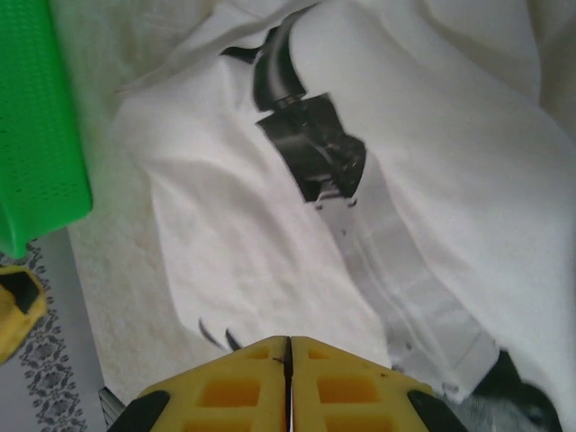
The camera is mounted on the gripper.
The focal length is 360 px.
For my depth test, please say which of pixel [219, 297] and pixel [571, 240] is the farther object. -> pixel [219, 297]
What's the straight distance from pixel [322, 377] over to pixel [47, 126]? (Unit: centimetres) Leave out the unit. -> 48
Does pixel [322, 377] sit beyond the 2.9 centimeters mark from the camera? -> Yes
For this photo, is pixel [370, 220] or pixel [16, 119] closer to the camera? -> pixel [370, 220]
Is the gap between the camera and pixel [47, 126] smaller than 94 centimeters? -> Yes
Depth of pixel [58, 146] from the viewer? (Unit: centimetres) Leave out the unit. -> 43
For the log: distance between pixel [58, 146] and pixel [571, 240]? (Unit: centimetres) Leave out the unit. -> 50
